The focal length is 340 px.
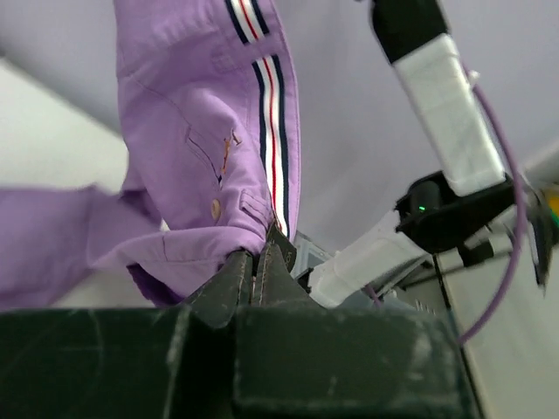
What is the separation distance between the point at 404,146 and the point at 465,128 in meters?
0.372

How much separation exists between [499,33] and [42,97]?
887 mm

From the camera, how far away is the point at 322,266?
1.800ft

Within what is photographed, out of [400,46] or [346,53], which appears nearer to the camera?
[400,46]

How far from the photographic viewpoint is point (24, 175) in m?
0.582

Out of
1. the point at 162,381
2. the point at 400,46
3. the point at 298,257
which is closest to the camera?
the point at 162,381

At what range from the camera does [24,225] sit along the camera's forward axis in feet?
1.632

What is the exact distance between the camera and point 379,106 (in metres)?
0.670

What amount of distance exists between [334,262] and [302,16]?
1.360ft

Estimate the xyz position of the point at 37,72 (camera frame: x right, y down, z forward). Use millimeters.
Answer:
(-493, -294, 712)

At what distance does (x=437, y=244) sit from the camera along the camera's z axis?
426 millimetres

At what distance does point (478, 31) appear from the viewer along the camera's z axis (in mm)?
580

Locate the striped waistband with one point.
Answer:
(265, 105)

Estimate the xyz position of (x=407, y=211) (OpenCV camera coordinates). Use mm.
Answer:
(173, -1, 440)

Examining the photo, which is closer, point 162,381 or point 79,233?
point 162,381

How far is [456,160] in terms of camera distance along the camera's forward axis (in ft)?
1.233

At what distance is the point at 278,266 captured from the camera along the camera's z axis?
110 mm

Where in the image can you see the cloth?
[189, 157]

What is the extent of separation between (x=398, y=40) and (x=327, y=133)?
40.8 centimetres
